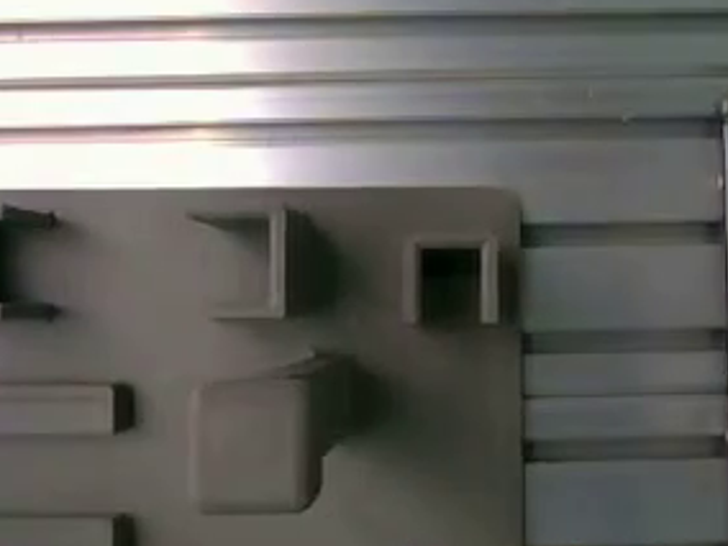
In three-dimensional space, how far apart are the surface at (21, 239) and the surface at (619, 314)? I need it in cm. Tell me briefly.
Around 22.2 cm, point to point.
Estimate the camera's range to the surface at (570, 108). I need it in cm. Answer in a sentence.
The camera is 37.4 cm from the surface at (570, 108).
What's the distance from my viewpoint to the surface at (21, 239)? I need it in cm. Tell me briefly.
Roughly 38.8 cm from the viewpoint.
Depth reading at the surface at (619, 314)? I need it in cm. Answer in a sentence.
I'd estimate 37.0 cm.
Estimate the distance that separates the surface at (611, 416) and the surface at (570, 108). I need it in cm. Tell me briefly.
About 11.6 cm, straight-line.
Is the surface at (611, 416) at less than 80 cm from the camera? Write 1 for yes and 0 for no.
1
